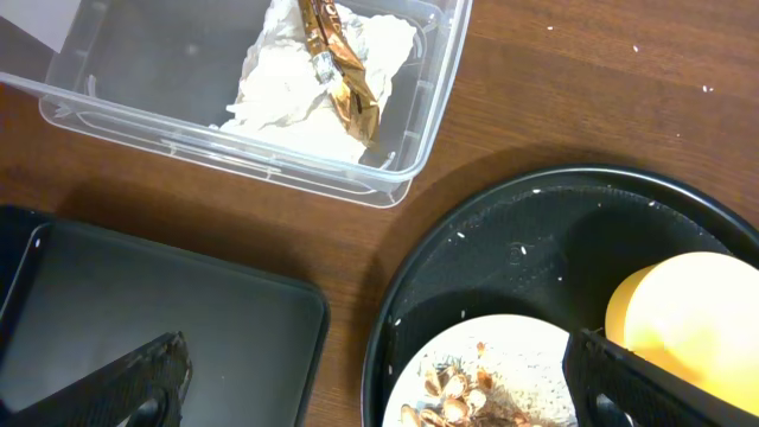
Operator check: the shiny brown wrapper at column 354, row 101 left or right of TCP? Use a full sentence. In the photo, the shiny brown wrapper at column 354, row 101 is found to the left of the gripper.
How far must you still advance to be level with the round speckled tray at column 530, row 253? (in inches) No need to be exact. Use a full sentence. The forward offset of the round speckled tray at column 530, row 253 from the gripper's fingertips along the approach axis is 8 in.
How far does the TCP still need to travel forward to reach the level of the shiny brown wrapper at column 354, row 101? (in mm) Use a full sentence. For the fingertips to be even with the shiny brown wrapper at column 354, row 101, the arm must advance 232 mm.
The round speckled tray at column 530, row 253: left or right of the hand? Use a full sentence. Compared with the jaws, the round speckled tray at column 530, row 253 is off to the right.
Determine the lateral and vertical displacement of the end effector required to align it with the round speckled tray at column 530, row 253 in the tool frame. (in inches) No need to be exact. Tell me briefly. Move 5 in right and 4 in down.
